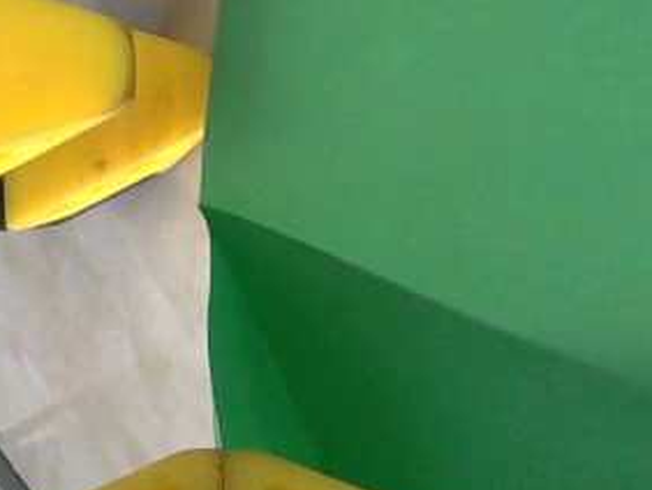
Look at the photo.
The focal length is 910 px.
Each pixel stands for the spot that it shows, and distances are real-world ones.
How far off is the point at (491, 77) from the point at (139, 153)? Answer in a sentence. The straight-line distance between the point at (139, 153) and the point at (491, 77) is 9.7 centimeters.
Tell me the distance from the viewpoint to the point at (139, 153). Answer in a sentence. Seen from the camera, the point at (139, 153) lies at a depth of 19.7 centimeters.
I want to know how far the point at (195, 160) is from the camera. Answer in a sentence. The distance from the camera to the point at (195, 160) is 21.7 centimeters.
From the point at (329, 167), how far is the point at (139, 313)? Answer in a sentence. The point at (329, 167) and the point at (139, 313) are 12.5 centimeters apart.
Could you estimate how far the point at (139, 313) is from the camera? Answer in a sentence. The point at (139, 313) appears at a camera distance of 25.7 centimeters.
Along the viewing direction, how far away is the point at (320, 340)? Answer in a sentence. The point at (320, 340) appears at a camera distance of 14.8 centimeters.
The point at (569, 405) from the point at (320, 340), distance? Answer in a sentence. The vector from the point at (569, 405) to the point at (320, 340) has a length of 4.5 centimeters.
